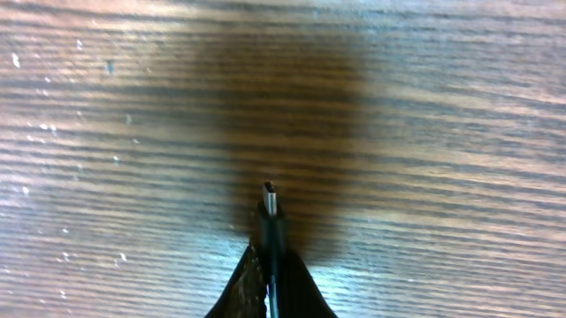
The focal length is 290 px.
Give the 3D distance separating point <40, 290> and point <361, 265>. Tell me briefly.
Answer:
That's roughly 0.120 m.
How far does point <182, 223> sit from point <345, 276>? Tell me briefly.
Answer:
Roughly 0.058 m.
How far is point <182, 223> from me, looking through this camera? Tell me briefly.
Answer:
0.095 m or so.
